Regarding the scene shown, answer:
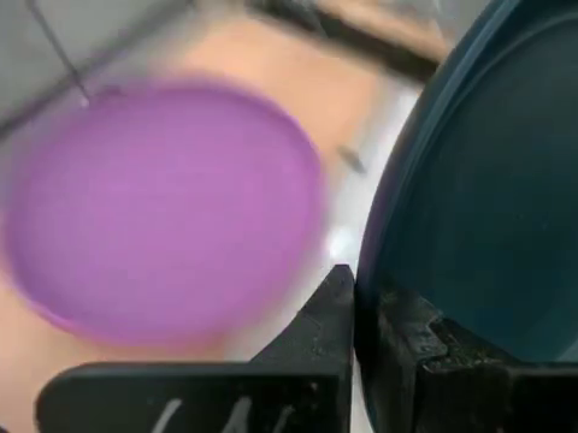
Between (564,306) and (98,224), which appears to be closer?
(564,306)

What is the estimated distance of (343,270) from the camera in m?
0.10

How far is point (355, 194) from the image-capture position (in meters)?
0.48

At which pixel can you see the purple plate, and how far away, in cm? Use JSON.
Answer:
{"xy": [165, 205], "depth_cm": 27.7}

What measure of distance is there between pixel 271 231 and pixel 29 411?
16.7cm

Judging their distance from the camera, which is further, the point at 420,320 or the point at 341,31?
the point at 341,31

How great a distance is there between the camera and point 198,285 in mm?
255

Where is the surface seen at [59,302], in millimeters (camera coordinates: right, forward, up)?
(-131, 235, -50)

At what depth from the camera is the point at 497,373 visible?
0.04 m

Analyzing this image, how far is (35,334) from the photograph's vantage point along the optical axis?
236mm

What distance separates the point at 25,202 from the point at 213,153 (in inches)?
4.73

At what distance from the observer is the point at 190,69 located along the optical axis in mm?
579

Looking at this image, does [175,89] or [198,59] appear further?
[198,59]

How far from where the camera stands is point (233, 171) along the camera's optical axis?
0.29 metres

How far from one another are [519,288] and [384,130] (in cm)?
43.7

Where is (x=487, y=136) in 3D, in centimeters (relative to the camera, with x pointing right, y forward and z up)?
(5.8, 10.9, 2.3)

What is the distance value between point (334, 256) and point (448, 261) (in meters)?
0.32

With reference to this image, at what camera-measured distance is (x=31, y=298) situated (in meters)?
0.23
